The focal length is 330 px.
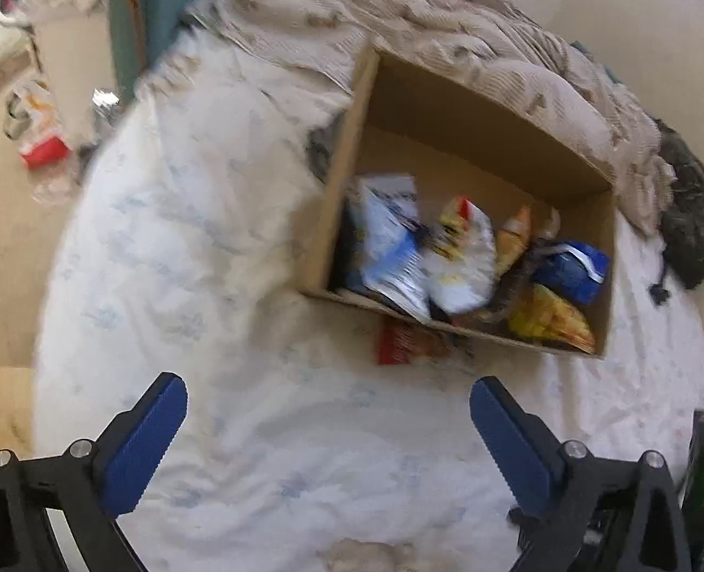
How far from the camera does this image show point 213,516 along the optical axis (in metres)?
0.17

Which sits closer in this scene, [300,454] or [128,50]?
[300,454]

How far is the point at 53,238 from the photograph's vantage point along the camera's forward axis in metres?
0.63

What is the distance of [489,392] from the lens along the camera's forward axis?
9.6 centimetres

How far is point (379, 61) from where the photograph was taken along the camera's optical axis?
0.21 m

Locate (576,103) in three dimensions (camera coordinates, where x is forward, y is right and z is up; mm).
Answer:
(410, 390, 304)

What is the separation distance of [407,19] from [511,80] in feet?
0.82

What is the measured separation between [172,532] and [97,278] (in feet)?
0.68

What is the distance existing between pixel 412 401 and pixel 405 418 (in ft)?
0.05

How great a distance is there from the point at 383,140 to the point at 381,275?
16.9cm

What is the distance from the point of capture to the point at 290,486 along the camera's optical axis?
0.20m

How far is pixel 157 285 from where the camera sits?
0.23 m

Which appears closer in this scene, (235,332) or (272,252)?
(235,332)

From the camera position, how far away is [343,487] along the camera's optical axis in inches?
8.30

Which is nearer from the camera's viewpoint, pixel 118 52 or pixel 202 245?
pixel 202 245

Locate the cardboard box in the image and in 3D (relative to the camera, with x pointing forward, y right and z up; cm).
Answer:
(607, 258), at (26.1, 25.5, 2.6)

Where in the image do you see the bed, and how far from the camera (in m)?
[227,237], 0.274 m

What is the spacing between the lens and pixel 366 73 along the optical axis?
8.07 inches

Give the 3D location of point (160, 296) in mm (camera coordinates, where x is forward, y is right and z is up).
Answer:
(228, -147, -8)
